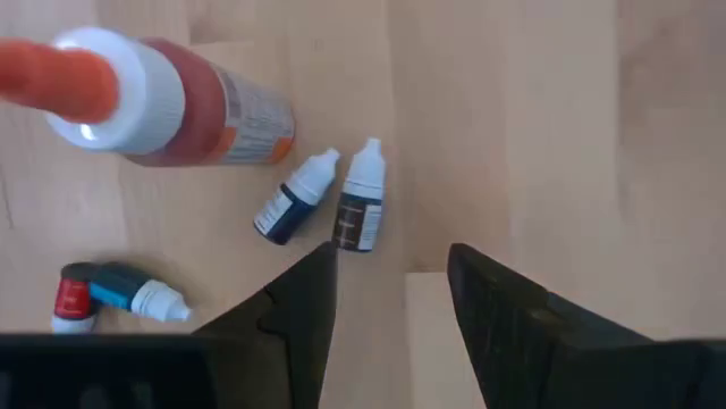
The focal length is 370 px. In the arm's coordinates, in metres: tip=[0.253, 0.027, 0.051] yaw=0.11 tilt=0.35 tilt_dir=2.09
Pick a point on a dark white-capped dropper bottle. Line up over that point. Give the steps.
Dark white-capped dropper bottle: pixel (361, 197)
Spot straight below the gripper: (405, 238)
Error right in the image ≈ -0.019 m
Error up in the image ≈ 0.019 m
Image right, in the arm's axes = (cos(yaw), sin(yaw)) = (cos(0.11), sin(0.11)) = (0.994, 0.110)
Image up, in the arm's axes = (-sin(yaw), cos(yaw)) = (-0.110, 0.994)
Move = error right * image right + error up * image up = -0.019 * (0.994, 0.110) + 0.019 * (-0.110, 0.994) = (-0.021, 0.017) m
Goal = tip + move = (0.253, 0.027) + (-0.021, 0.017) = (0.232, 0.044) m
Length of the move = sqrt((-0.021)^2 + 0.017^2) = 0.027 m
Lined up before moving (within 0.02 m)? 0.027 >= 0.02, so no
